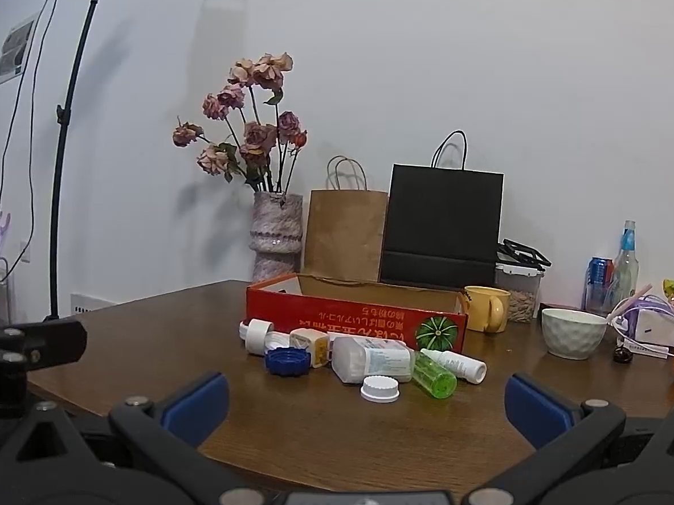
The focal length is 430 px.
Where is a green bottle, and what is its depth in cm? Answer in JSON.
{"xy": [432, 377], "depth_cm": 45.9}
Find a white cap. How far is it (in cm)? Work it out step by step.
Location: (378, 388)
Edge pixels: (360, 389), (398, 389)
Size in the image = 398 − 360 = 38 px
Real size ≈ 4.0 cm
Distance from the camera = focal length × real size ÷ size in the image = 430 × 4.0 ÷ 38 = 45.3 cm
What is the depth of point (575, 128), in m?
0.932
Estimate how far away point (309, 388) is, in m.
0.456
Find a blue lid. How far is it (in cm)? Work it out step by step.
Location: (283, 362)
Edge pixels: (265, 362), (310, 362)
Size in the image = 310 − 265 = 45 px
Real size ≈ 5.3 cm
Distance from the camera = focal length × real size ÷ size in the image = 430 × 5.3 ÷ 45 = 50.6 cm
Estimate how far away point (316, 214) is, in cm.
106.0
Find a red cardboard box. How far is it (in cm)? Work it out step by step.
Location: (296, 300)
Edge pixels: (246, 299), (465, 324)
Size in the image = √((465 − 246)² + (324 − 299)²) = 220 px
Real size ≈ 32.9 cm
Distance from the camera = focal length × real size ÷ size in the image = 430 × 32.9 ÷ 220 = 64.3 cm
